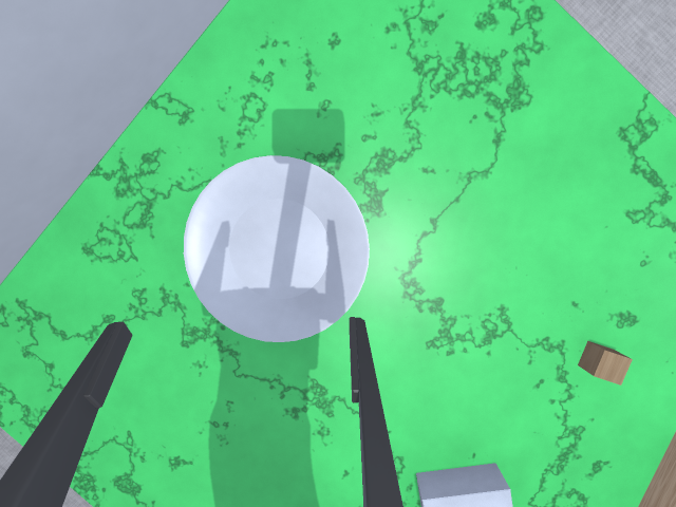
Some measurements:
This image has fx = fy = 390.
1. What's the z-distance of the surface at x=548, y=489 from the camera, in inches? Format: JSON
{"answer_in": 14.9}
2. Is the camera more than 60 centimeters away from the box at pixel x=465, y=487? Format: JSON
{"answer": false}
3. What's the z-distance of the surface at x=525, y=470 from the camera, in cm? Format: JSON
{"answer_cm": 37.9}
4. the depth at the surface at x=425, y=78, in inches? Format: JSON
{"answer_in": 13.6}
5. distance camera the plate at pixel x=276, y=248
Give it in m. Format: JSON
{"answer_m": 0.364}
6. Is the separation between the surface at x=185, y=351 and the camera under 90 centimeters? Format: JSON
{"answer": true}
